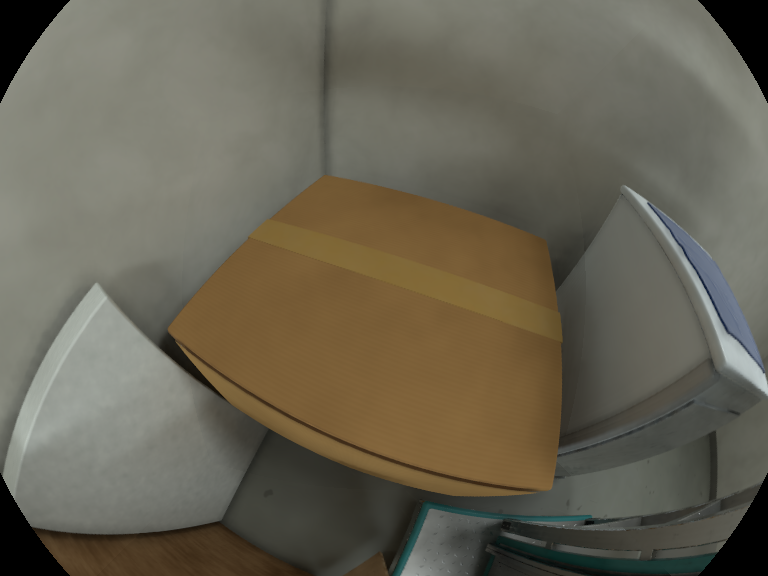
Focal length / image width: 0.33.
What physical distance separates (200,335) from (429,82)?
0.697m

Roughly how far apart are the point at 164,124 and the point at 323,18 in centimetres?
50.7

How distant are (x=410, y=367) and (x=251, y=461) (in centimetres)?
76.6

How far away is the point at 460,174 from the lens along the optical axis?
634 millimetres

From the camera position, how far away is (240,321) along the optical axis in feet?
1.007

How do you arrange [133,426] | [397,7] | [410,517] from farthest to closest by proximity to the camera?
[410,517]
[397,7]
[133,426]

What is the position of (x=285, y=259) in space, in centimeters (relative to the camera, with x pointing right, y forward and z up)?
(-15.7, 38.7, 4.5)

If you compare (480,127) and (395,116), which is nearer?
(480,127)

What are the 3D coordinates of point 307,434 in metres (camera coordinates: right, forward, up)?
(-0.097, 0.280, -0.186)

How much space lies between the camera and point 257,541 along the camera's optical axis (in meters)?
0.456

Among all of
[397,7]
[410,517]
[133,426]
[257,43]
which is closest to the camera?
[133,426]

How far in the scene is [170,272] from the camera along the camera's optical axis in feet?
1.165

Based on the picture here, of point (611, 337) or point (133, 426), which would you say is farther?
point (611, 337)

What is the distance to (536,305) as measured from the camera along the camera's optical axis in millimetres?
367

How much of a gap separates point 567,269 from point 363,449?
809 millimetres

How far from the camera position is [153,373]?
0.269 m

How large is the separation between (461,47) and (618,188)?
53.7 cm

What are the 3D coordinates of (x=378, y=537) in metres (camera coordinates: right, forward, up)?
(-0.017, 0.527, -0.771)

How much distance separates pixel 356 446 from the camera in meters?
0.231

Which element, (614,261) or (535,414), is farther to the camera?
(614,261)

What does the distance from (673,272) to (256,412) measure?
67.5 centimetres

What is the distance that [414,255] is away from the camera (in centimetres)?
41.5

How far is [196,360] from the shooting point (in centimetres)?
28.1
